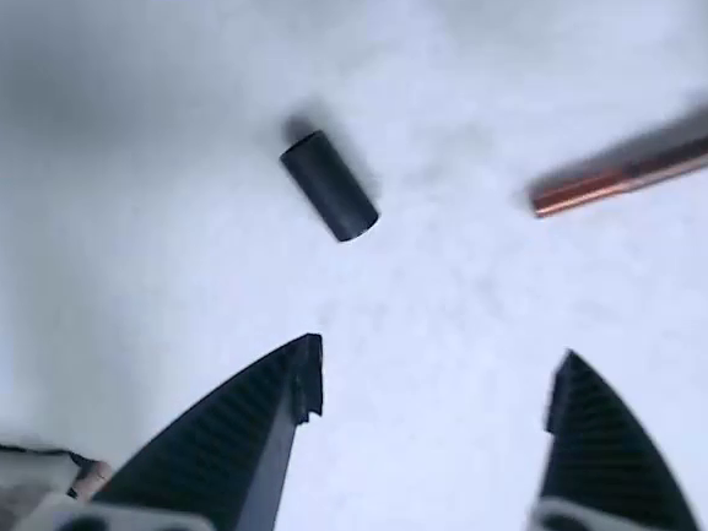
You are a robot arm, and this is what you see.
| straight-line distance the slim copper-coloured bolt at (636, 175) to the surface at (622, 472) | 4.6in |
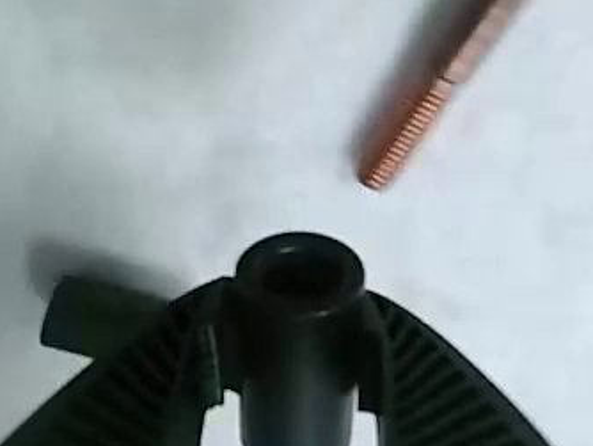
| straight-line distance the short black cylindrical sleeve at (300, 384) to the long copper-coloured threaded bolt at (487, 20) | 3.0in |
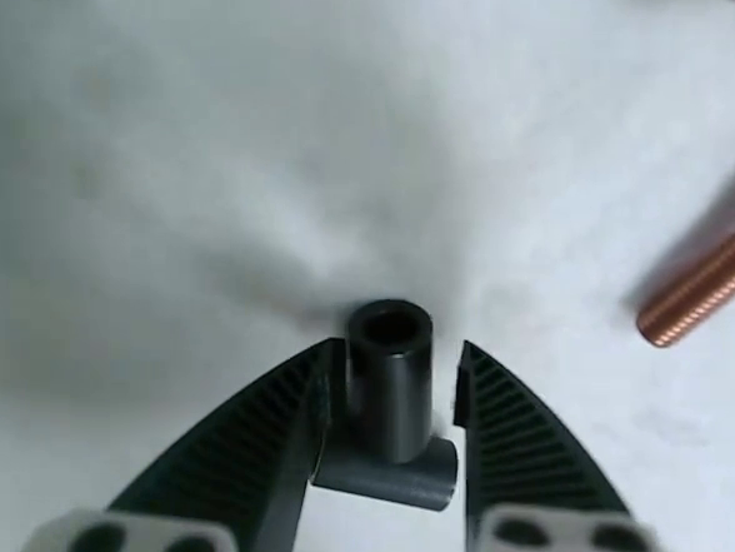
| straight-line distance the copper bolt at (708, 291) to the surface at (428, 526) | 4.1in |
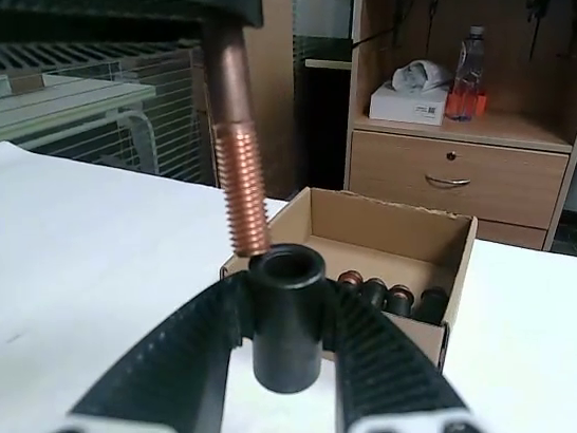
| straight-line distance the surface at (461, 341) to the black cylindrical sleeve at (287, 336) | 9.7in |
